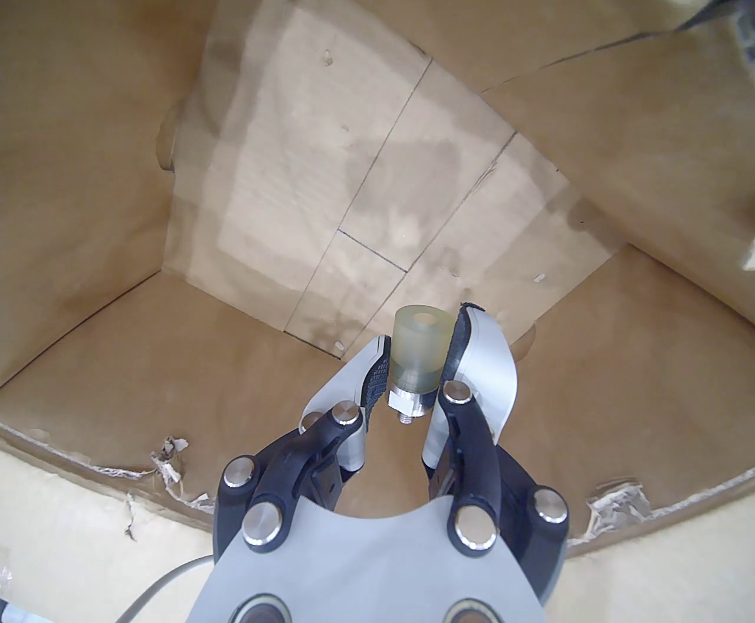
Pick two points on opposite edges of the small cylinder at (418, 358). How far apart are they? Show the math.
Physical size ≈ 4.6 cm
Edge pixels: (408, 419), (427, 305)
Size in the image = sqrt((427 - 408)^2 + (419 - 305)^2) = 116 px
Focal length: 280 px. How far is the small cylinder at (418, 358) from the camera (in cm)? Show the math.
Depth = focal length * physical size / size in the image = 280 * 4.6 / 116 = 11.1 cm
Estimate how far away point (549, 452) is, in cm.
17.1
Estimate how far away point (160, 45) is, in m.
0.11
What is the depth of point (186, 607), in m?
0.15
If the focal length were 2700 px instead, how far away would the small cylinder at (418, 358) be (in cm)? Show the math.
Depth = focal length * physical size / size in the image = 2700 * 4.6 / 116 = 107.1 cm
